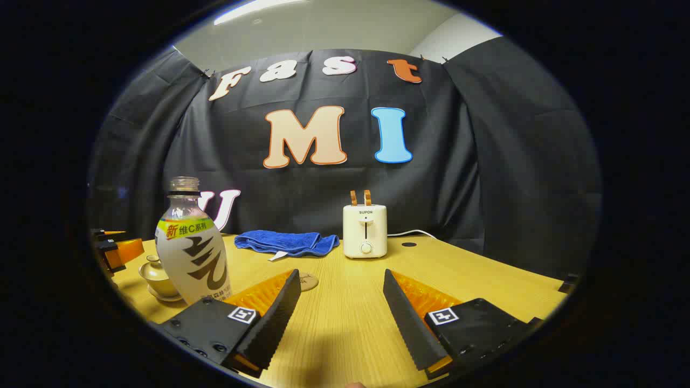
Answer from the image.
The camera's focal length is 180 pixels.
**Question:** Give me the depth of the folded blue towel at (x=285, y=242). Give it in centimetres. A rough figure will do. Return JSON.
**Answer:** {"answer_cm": 59}

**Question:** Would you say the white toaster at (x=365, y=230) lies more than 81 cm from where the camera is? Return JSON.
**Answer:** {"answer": false}

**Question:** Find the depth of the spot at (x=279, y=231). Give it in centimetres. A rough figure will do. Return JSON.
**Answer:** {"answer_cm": 83}

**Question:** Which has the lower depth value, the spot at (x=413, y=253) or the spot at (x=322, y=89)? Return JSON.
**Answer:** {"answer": "spot at (x=413, y=253)"}

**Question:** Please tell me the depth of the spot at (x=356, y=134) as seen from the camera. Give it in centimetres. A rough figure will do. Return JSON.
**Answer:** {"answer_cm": 78}

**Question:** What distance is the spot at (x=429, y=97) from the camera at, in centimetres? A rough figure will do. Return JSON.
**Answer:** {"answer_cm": 76}

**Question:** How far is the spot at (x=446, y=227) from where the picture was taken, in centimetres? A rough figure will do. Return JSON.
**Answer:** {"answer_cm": 82}

